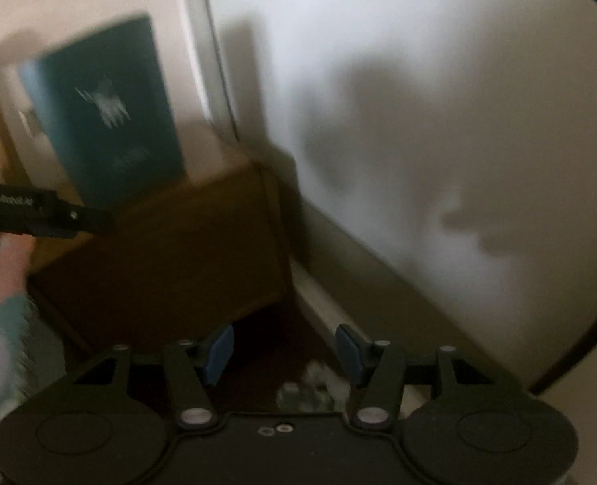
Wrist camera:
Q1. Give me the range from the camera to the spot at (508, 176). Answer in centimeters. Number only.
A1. 20.6

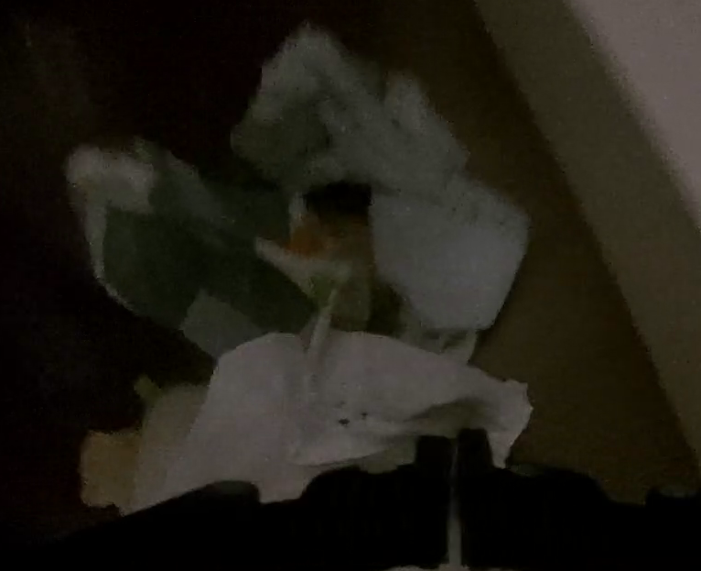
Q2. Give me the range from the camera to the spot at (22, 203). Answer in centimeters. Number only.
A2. 32.3

